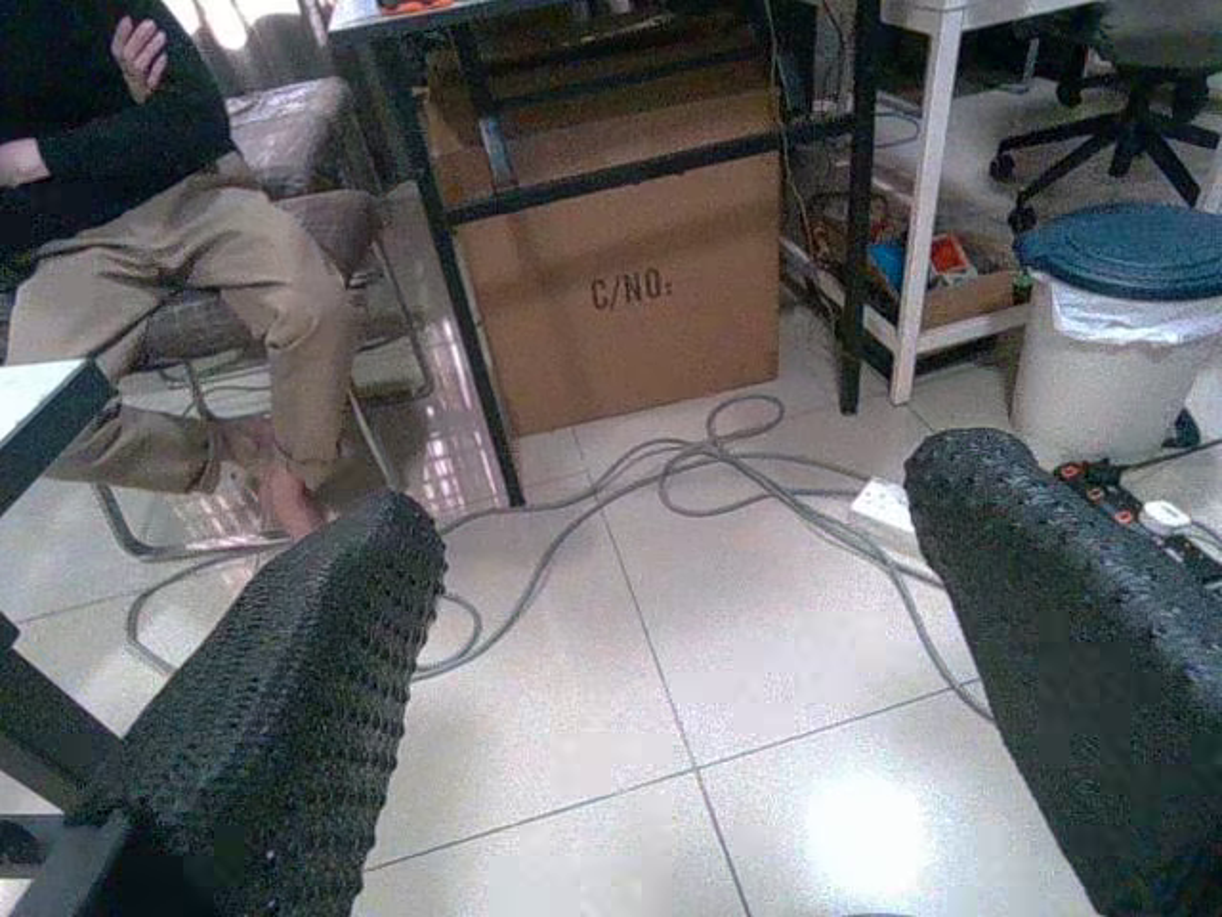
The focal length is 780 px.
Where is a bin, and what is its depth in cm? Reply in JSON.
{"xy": [1127, 306], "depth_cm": 96.1}
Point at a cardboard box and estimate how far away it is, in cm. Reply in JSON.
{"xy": [625, 300], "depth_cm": 124.5}
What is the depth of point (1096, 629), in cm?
6.3
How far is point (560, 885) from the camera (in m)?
0.807
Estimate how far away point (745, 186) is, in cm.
116.8
